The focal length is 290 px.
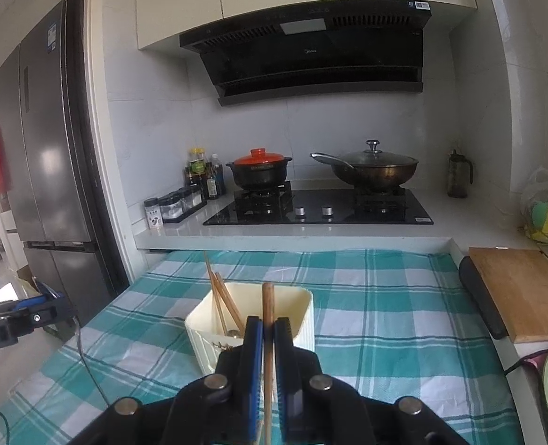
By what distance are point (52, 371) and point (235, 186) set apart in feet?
3.736

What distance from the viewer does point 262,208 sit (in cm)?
102.6

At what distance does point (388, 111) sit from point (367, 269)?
77.2cm

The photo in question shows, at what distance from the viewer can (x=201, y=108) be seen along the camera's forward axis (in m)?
1.301

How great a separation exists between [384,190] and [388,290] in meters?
0.422

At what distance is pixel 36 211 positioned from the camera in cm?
105.3

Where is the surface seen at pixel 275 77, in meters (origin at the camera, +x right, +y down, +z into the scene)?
(0.008, -0.604, 1.100)

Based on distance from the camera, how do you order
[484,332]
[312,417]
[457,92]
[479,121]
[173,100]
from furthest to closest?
[173,100] → [457,92] → [479,121] → [484,332] → [312,417]

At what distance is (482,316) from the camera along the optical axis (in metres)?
0.400

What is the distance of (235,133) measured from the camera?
1.320 m

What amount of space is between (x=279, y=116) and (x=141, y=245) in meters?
0.797

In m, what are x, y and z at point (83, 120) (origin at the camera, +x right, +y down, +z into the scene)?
(-0.629, -0.358, 0.773)

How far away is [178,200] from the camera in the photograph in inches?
41.73

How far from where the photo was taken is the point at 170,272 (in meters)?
0.763

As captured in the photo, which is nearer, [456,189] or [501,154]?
[501,154]

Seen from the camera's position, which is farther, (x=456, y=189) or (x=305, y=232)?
(x=456, y=189)

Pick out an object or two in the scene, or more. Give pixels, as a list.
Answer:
- cream utensil holder [294, 313]
- single wooden chopstick [269, 322]

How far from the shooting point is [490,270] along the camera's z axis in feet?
1.460
